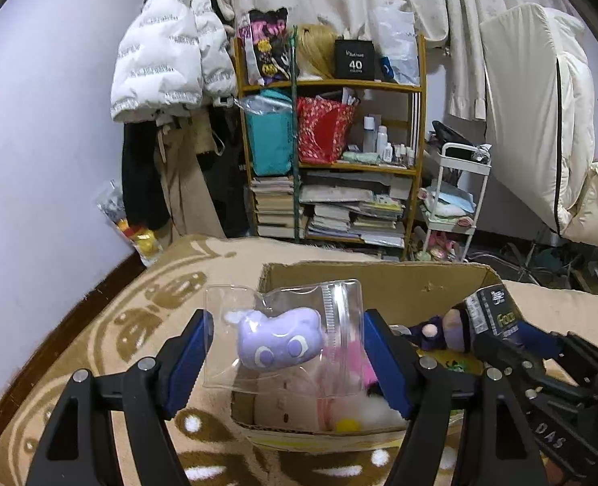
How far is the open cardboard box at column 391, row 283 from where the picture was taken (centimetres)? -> It's 22.9 cm away.
